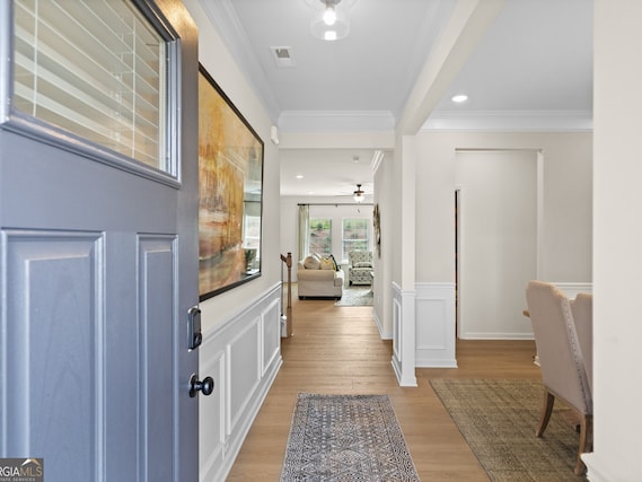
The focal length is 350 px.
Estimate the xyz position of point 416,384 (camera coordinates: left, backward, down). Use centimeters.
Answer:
(-87, -317, 130)

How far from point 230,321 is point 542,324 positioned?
6.18ft

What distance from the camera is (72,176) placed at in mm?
554

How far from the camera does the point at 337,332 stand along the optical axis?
503 cm

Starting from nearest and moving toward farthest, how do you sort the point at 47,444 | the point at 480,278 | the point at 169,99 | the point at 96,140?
the point at 47,444
the point at 96,140
the point at 169,99
the point at 480,278

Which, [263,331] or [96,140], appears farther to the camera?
[263,331]

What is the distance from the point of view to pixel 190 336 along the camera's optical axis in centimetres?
97

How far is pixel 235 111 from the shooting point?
2162mm

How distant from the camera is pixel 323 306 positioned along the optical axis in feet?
22.8

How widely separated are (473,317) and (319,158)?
336 centimetres

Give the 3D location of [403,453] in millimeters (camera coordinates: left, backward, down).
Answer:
(-503, -2132, 1291)

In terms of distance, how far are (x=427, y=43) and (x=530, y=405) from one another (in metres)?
2.77

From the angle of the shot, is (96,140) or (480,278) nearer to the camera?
(96,140)

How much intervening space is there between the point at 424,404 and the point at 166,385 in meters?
2.46

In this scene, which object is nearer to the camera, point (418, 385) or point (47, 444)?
point (47, 444)

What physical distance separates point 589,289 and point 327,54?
3568 millimetres

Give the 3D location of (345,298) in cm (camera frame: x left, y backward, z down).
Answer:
(-56, -779, 127)

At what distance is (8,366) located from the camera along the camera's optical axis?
17.9 inches

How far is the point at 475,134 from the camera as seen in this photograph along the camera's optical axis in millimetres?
3759

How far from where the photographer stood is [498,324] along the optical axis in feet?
14.7

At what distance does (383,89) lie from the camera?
3.05 metres

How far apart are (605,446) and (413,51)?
2.40 metres

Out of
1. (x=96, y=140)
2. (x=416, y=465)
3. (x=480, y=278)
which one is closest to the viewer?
(x=96, y=140)
